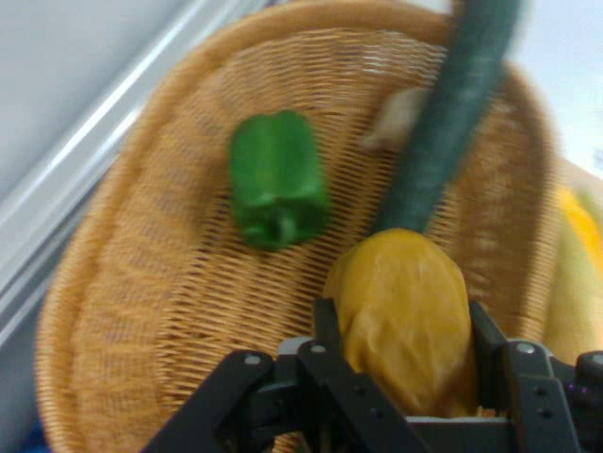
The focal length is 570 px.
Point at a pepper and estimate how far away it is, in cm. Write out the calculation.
Position in the image: (277, 180)
Edge pixels: (265, 115), (287, 247)
Apparent span = √((287 − 265)² + (247 − 115)²) = 134 px
True span ≈ 8.8 cm
Depth = focal length × true span / apparent span = 570 × 8.8 / 134 = 37.4 cm
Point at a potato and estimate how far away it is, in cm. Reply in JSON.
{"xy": [404, 322], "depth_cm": 15.9}
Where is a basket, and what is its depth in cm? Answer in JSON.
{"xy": [142, 311], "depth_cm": 37.7}
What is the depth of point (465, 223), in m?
0.390
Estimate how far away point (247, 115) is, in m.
0.439
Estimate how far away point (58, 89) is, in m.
0.479
